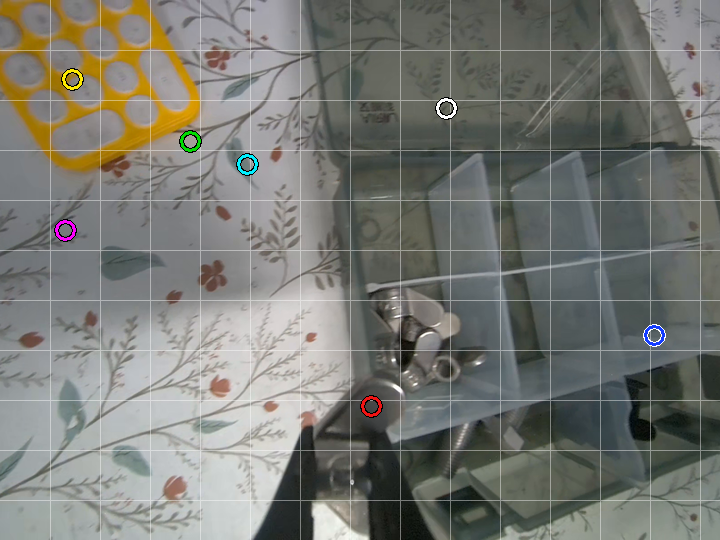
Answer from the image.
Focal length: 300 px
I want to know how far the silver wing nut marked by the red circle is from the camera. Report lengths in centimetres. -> 9.2
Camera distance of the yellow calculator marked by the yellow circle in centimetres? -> 15.4
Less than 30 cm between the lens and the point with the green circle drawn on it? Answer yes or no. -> yes
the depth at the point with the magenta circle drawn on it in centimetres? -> 15.6
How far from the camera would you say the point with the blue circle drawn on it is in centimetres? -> 23.5
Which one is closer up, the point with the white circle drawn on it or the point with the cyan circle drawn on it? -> point with the cyan circle drawn on it
